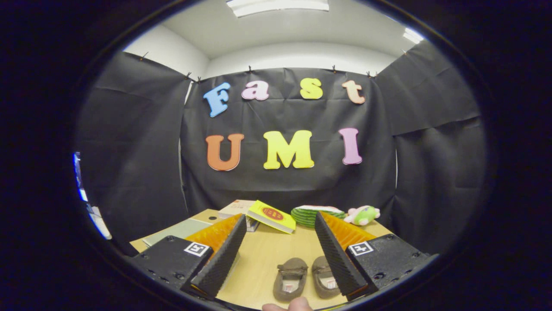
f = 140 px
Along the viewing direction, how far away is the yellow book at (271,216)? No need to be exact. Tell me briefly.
Close to 653 mm.
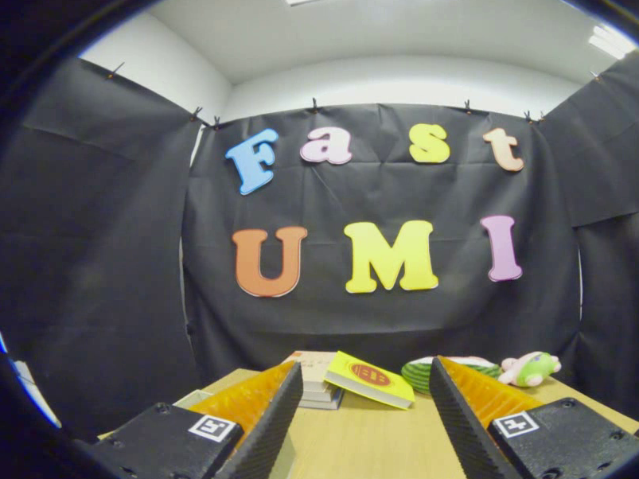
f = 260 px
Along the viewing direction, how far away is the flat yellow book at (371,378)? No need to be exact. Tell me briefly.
Close to 597 mm.
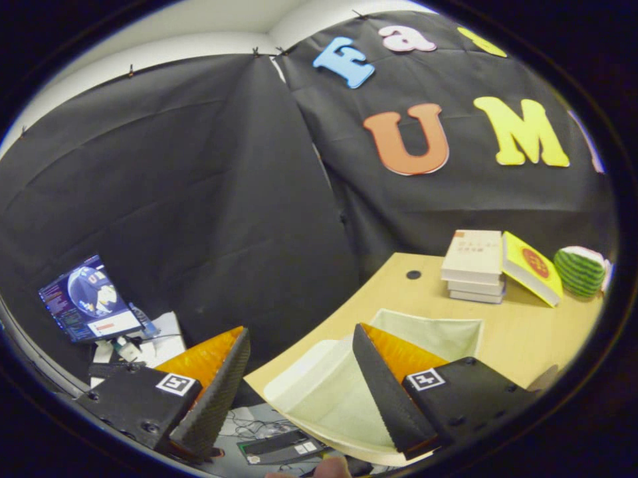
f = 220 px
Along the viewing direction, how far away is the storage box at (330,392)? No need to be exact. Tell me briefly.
Close to 246 mm.
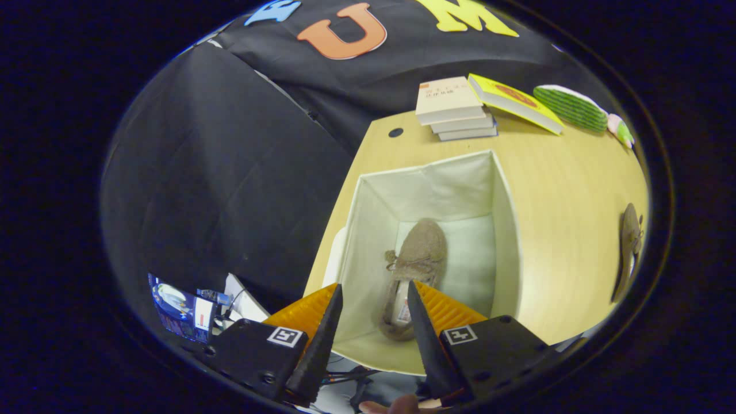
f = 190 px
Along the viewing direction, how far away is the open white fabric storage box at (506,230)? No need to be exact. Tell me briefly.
Close to 174 mm.
